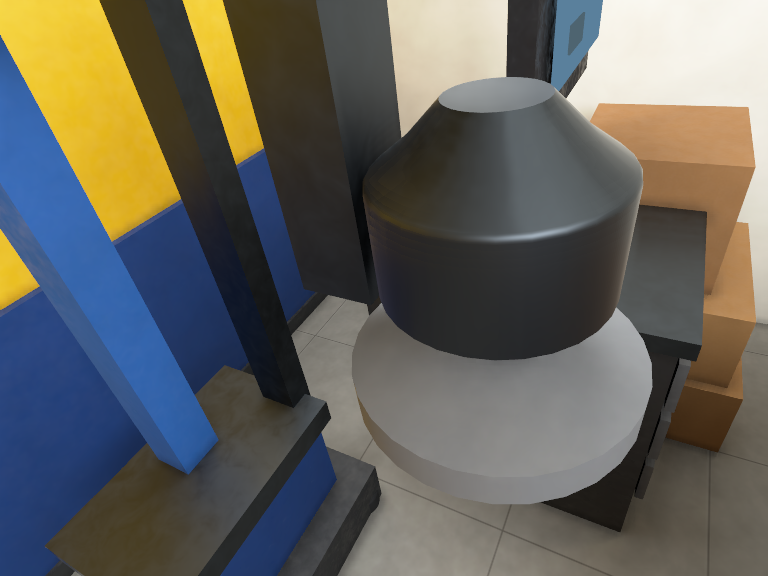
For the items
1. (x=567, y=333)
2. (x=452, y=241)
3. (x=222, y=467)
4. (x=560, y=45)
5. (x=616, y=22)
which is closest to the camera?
(x=452, y=241)

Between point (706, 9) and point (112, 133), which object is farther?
point (706, 9)

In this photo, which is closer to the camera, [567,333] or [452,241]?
[452,241]

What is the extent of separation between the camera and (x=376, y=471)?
1.75 meters

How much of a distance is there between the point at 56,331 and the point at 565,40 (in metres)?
1.65

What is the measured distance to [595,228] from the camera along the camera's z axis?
37.7 cm

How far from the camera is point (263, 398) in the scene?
59.80 inches

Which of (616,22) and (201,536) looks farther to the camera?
(616,22)

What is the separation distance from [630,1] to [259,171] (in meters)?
1.62

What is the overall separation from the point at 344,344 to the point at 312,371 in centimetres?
22.7

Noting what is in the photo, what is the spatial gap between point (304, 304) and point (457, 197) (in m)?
2.37

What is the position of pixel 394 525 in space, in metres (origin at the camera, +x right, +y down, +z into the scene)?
(0.037, 0.846, 1.738)

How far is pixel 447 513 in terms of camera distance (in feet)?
5.74

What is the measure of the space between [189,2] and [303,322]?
156.6cm

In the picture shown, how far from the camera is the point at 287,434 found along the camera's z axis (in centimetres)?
139.8

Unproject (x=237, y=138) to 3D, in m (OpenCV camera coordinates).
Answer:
(-0.629, -0.642, 2.096)

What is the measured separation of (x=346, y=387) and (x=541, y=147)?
2.01 meters

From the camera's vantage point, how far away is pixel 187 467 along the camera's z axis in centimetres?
132.4

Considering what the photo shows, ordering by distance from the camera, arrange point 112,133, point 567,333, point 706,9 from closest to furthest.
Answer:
1. point 567,333
2. point 112,133
3. point 706,9

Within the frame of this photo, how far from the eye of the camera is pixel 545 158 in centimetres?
38.5

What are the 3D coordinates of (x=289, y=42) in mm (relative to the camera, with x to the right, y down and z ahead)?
(-83, -215, 427)

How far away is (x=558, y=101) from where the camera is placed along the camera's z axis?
1.334 feet

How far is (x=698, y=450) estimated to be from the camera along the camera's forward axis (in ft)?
5.97
